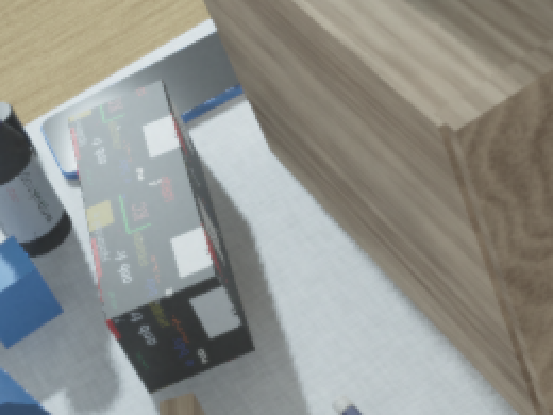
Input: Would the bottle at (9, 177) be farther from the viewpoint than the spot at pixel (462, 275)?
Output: Yes
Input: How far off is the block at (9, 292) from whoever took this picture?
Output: ~93.5 cm
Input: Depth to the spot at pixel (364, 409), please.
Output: ~82.8 cm
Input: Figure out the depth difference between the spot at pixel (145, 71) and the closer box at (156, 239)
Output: ~22.6 cm
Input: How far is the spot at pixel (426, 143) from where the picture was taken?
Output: ~65.7 cm
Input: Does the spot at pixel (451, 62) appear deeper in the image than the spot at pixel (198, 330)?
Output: No
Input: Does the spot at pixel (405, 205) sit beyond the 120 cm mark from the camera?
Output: No
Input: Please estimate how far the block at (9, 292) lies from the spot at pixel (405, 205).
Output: ~29.3 cm
